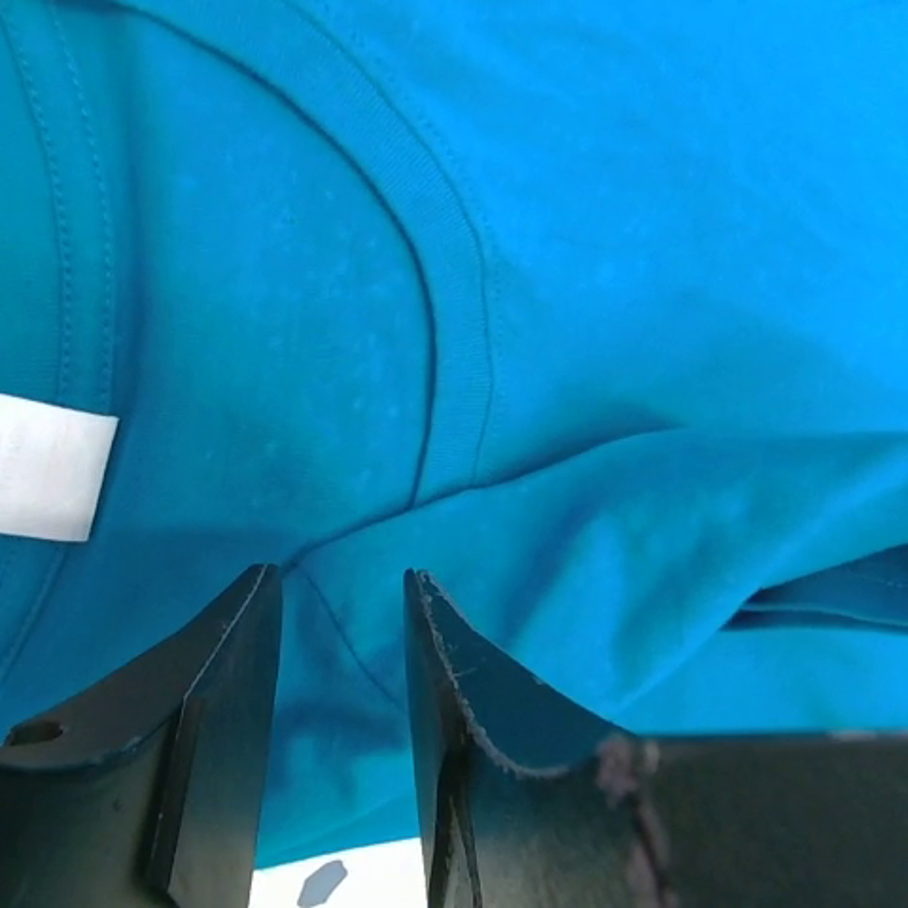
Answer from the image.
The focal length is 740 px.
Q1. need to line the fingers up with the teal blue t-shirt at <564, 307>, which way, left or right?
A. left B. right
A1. B.

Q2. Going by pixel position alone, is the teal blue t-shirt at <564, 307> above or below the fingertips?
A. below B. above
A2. B.

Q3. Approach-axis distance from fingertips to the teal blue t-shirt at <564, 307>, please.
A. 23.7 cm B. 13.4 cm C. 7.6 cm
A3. C.

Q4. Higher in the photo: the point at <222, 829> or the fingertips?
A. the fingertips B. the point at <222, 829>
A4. A.

